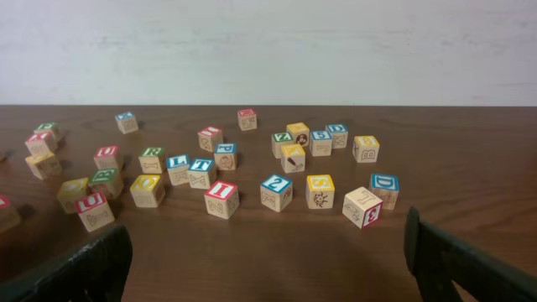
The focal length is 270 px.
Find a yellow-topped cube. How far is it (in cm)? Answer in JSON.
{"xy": [148, 192], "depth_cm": 33.4}
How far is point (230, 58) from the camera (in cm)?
57.4
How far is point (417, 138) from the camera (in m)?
0.47
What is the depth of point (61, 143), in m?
0.50
